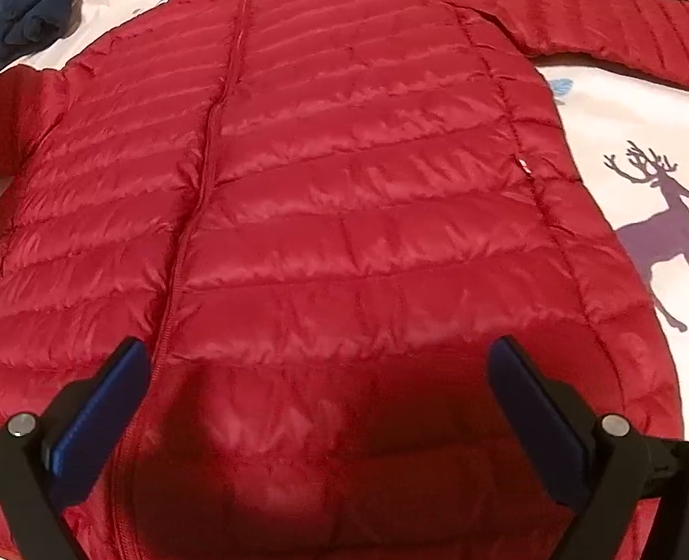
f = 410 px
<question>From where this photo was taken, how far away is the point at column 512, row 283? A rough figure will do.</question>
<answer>about 15 centimetres</answer>
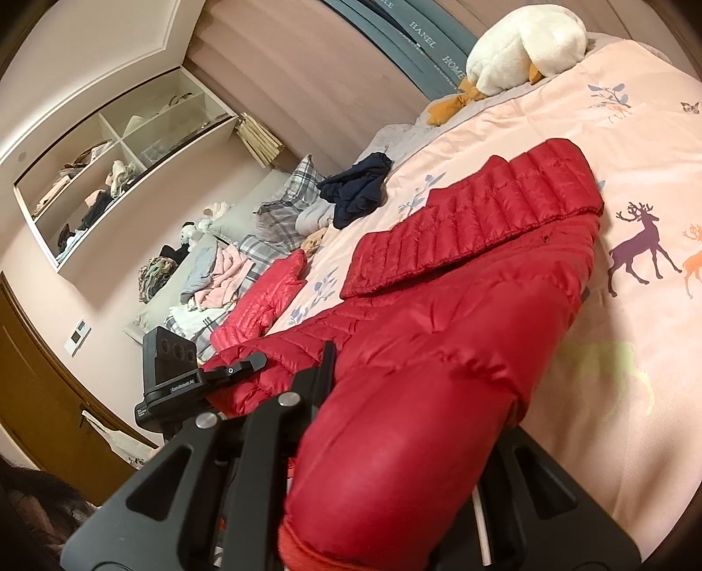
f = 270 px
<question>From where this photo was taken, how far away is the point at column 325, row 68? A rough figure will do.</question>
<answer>about 123 centimetres</answer>
